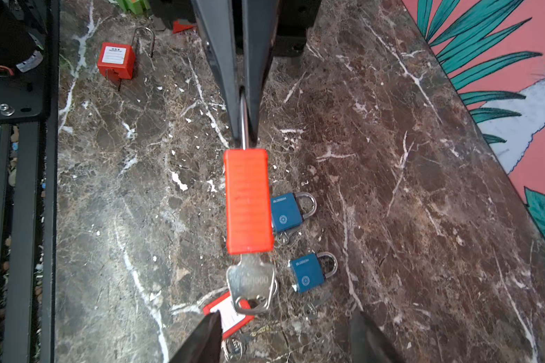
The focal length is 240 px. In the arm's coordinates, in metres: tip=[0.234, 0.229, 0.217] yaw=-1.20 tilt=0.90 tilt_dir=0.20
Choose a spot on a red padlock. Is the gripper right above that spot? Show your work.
Red padlock: pixel (249, 199)
Where the gripper would land: (245, 308)
Gap right in the image ≈ -0.016 m
Gap up in the image ≈ 0.048 m
Image right, in the arm's axes = (cos(yaw), sin(yaw)) = (cos(-1.20), sin(-1.20)) = (0.362, -0.932)
Image up, in the arm's axes = (-sin(yaw), cos(yaw)) = (0.932, 0.362)
Move = gap right × image right + gap up × image up = -0.016 × (0.362, -0.932) + 0.048 × (0.932, 0.362) = (0.039, 0.032) m
Goal = tip + move = (0.234, 0.229) + (0.039, 0.032) = (0.273, 0.261) m
Distance to move = √(0.039² + 0.032²) = 0.050 m
Lined up (within 0.02 m)? 0.050 ≥ 0.02, so no
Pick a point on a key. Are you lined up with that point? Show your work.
Key: pixel (251, 282)
Where the gripper would land: (245, 308)
Gap right in the image ≈ -0.011 m, ignoring height (the point only appears right of the landing spot because of the viewpoint)
Gap up in the image ≈ 0.015 m
Image right, in the arm's axes = (cos(yaw), sin(yaw)) = (cos(-1.20), sin(-1.20)) = (0.362, -0.932)
Image up, in the arm's axes = (-sin(yaw), cos(yaw)) = (0.932, 0.362)
Move = gap right × image right + gap up × image up = -0.011 × (0.362, -0.932) + 0.015 × (0.932, 0.362) = (0.010, 0.016) m
Goal = tip + move = (0.234, 0.229) + (0.010, 0.016) = (0.244, 0.245) m
Distance to move = √(0.010² + 0.016²) = 0.019 m
Lined up (within 0.02 m)? 0.019 < 0.02, so yes
